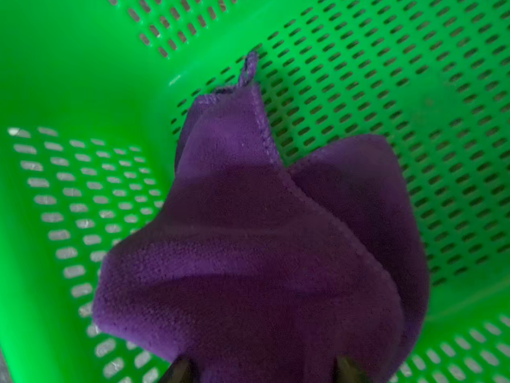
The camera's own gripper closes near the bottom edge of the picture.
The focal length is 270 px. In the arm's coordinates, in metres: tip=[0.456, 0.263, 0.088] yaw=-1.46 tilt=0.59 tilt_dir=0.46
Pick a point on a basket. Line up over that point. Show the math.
Basket: at (503, 151)
Spot straight below the gripper: (260, 375)
Error right in the image: about 0.118 m
Error up in the image: about 0.092 m
Image right, in the arm's axes = (cos(yaw), sin(yaw)) = (cos(-1.46), sin(-1.46)) = (0.111, -0.994)
Image up, in the arm's axes = (-sin(yaw), cos(yaw)) = (0.994, 0.111)
Move = error right * image right + error up * image up = 0.118 * (0.111, -0.994) + 0.092 * (0.994, 0.111) = (0.105, -0.107) m
Goal = tip + move = (0.456, 0.263) + (0.105, -0.107) = (0.561, 0.156) m
Length of the move = sqrt(0.105^2 + (-0.107)^2) = 0.150 m
Lined up to begin with (within 0.02 m)? 0.150 >= 0.02, so no
